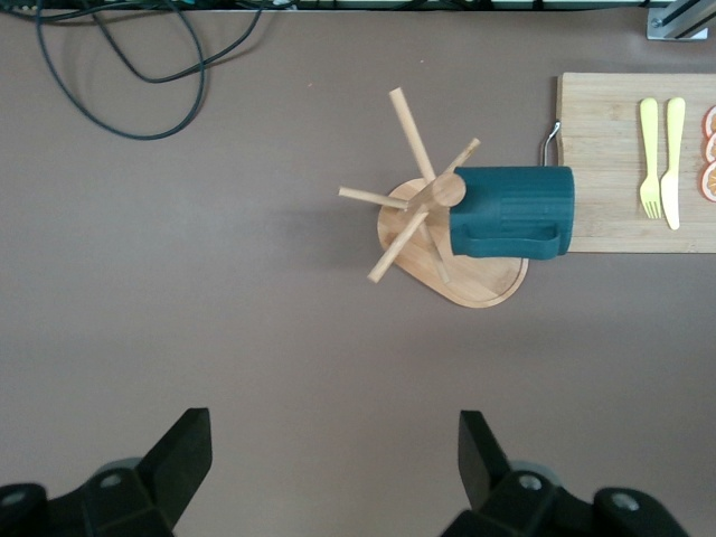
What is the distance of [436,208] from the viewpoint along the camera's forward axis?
1.099 feet

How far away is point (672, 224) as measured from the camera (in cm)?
58.5

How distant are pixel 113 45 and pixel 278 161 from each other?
0.880 feet

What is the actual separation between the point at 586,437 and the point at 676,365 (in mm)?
165

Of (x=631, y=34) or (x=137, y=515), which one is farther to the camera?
(x=631, y=34)

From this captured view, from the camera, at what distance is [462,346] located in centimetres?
61.2

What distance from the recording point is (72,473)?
617 millimetres

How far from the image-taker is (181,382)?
61.1 cm

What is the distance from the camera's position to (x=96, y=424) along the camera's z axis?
2.011 ft

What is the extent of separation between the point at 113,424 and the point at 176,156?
0.390 m

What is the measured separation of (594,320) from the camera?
2.005 ft

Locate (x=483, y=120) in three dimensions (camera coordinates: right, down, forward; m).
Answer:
(0.168, -0.210, 0.592)

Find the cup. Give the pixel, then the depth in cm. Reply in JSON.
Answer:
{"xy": [514, 210], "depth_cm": 34.7}

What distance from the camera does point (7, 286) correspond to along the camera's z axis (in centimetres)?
59.9

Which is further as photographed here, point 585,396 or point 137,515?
point 585,396

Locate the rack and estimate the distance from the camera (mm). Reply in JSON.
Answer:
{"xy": [481, 282], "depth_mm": 597}

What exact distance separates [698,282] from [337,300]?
512 mm

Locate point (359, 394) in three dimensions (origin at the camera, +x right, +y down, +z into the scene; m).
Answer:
(-0.003, 0.172, 0.615)
